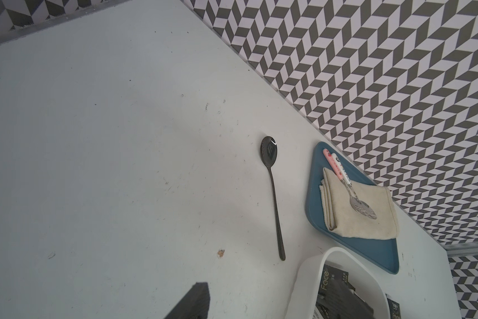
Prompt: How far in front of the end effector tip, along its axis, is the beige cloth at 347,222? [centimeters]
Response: Approx. 25.0 cm.

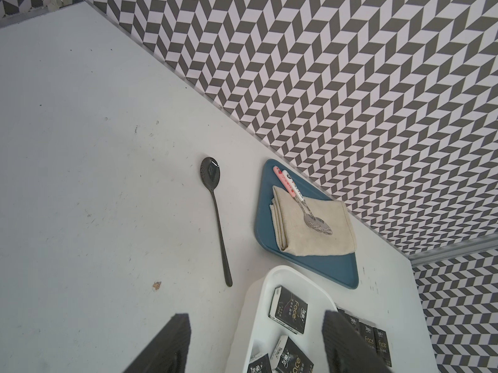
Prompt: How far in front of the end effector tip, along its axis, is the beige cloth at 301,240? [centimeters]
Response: Approx. 28.7 cm.

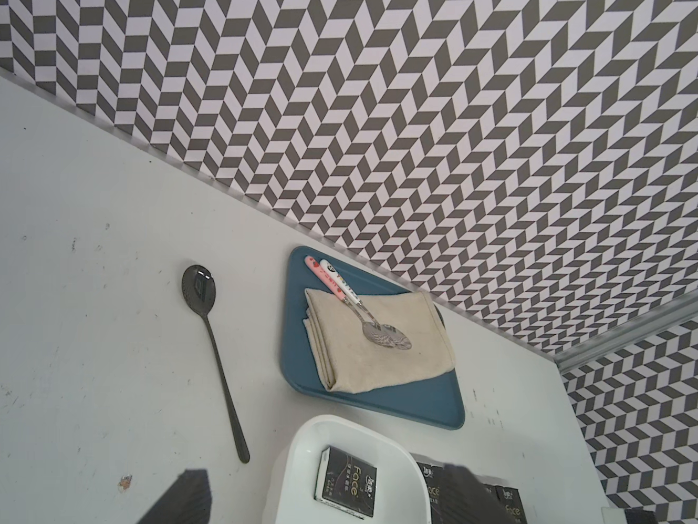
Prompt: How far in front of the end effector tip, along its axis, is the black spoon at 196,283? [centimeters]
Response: Approx. 30.5 cm.

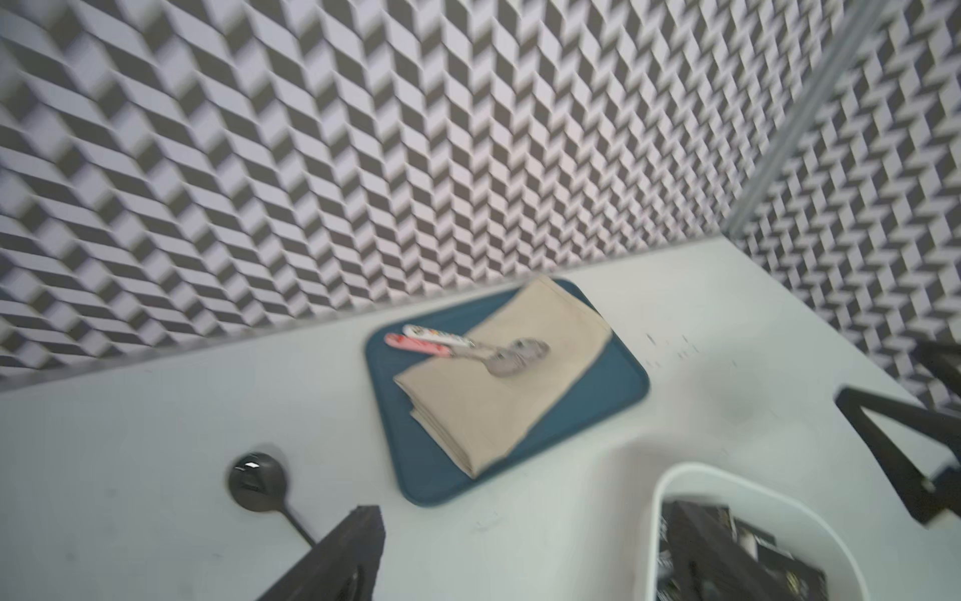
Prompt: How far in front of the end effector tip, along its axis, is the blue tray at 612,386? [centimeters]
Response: Approx. 26.3 cm.

